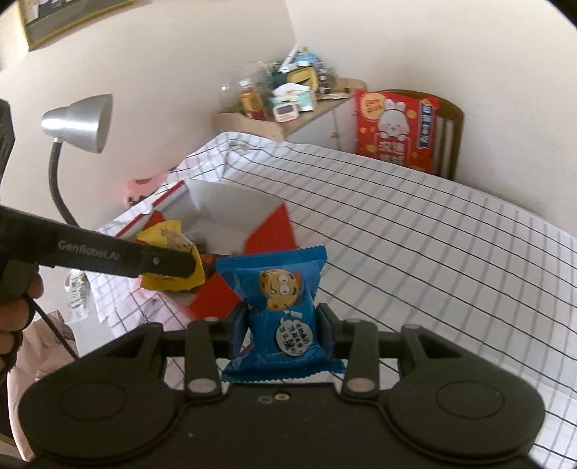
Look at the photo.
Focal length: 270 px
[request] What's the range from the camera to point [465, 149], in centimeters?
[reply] 90.2 centimeters
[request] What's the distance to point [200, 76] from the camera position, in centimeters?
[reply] 82.0 centimeters
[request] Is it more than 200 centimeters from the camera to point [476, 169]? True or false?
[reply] false
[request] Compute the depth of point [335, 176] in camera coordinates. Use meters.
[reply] 0.598 meters
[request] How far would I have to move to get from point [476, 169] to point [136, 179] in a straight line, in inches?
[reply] 53.4 inches
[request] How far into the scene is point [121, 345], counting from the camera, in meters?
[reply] 0.071 meters
